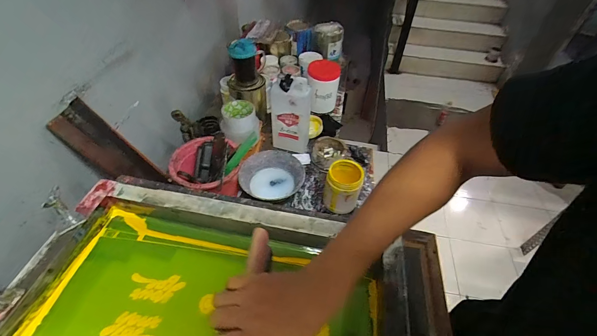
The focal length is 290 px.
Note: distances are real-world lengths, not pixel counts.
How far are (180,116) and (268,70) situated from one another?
40.9cm

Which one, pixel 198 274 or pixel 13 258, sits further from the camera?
pixel 13 258

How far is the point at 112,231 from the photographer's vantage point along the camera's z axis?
18.73 inches

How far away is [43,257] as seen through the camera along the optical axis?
15.64 inches

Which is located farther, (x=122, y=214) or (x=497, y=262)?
(x=497, y=262)

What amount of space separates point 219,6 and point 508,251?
1701 millimetres

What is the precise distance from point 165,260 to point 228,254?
0.315ft

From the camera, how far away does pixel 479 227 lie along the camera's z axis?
161.6 centimetres

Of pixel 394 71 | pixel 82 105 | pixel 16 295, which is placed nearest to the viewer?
pixel 16 295

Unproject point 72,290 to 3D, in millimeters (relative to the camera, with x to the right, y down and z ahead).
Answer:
(-317, 172, 408)

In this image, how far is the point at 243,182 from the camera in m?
0.708

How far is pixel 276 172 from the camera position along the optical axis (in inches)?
29.86

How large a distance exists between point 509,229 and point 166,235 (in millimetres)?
1800

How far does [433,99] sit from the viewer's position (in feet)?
7.758

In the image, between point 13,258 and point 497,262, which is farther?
point 497,262

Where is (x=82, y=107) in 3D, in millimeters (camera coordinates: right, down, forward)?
(-420, -117, 566)

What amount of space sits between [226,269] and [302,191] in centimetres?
33.9

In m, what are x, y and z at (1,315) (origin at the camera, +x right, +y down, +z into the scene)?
(-0.352, 0.174, 0.345)

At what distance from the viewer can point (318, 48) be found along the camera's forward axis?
3.857 feet

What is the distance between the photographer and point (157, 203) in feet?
1.539

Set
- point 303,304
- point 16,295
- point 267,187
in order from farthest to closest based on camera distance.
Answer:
point 267,187
point 16,295
point 303,304

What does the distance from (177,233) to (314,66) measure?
64.2cm

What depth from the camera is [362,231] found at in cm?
33.1
